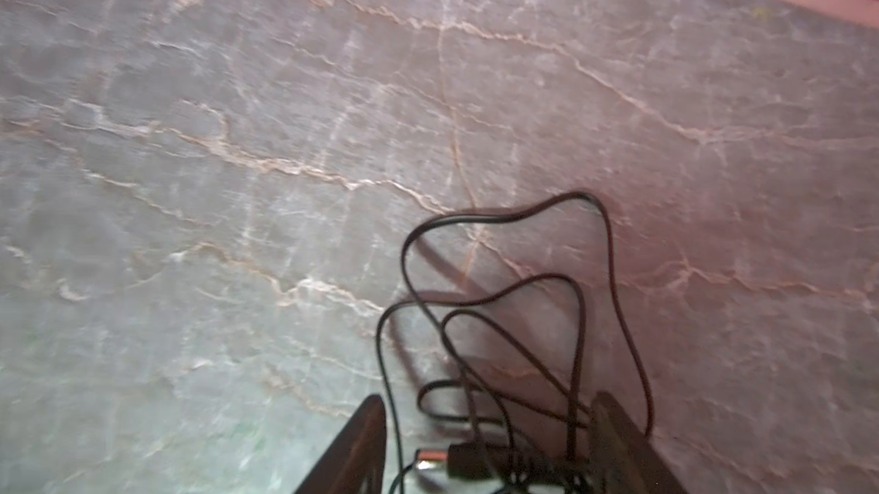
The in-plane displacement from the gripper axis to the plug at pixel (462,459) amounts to 0.5 cm left and 3.6 cm down.
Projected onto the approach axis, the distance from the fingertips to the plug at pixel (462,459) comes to 1.2 cm.
